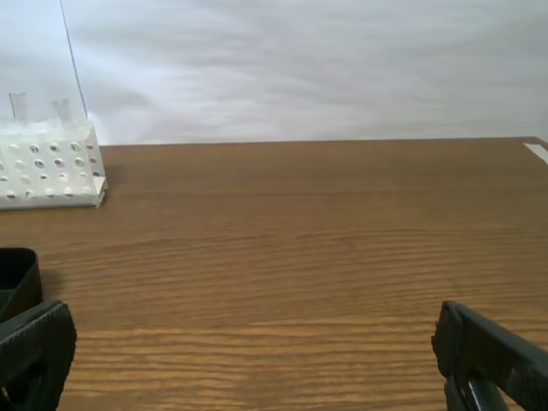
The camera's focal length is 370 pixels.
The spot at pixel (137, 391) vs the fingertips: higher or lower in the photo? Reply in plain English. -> The spot at pixel (137, 391) is lower in the photo.
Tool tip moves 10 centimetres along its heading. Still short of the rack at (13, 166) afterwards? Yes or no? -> Yes.
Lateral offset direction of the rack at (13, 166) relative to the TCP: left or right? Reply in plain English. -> The rack at (13, 166)? left.
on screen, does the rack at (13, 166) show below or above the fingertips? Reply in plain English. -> The rack at (13, 166) appears above the fingertips in the photo.
